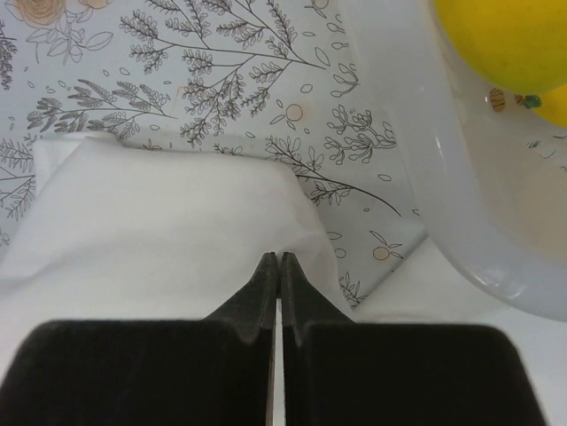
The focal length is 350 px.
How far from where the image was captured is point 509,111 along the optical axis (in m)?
0.158

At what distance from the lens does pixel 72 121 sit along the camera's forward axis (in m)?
0.222

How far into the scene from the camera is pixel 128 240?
0.196 metres

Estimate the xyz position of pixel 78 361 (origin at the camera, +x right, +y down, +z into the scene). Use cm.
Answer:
(-1.9, 1.3, 3.2)

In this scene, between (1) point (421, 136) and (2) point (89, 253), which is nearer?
(1) point (421, 136)

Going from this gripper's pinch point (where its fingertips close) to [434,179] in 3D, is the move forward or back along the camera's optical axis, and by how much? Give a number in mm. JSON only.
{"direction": "back", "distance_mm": 72}

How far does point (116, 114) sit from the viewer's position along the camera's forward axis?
8.38 inches

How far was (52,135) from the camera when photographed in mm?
226

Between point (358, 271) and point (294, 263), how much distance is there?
0.261ft

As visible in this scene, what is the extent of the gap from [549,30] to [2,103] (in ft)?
0.974

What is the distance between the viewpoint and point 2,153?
243 mm

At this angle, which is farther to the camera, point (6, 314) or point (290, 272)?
point (6, 314)

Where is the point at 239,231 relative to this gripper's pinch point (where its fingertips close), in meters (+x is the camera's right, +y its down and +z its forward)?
(-0.022, -0.012, 0.035)

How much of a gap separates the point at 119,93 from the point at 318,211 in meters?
0.140

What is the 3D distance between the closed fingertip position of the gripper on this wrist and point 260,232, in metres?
0.036

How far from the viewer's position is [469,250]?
0.078 meters

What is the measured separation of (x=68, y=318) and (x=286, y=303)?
174 mm

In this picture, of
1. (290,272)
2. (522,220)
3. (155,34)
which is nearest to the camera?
(290,272)

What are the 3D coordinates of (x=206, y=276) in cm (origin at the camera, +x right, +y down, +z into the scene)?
(-4.2, 3.3, 19.0)

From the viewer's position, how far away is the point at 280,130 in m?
0.190

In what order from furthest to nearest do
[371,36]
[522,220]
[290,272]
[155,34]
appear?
1. [155,34]
2. [522,220]
3. [290,272]
4. [371,36]

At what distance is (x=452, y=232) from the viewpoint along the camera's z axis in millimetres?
79

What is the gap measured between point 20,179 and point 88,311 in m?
0.117

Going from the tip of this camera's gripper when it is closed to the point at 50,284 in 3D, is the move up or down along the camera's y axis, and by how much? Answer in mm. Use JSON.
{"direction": "down", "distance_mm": 21}

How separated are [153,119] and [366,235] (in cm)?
14.2

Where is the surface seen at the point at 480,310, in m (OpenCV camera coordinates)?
(0.105, 0.050, 0.185)

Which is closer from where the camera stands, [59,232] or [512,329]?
[512,329]
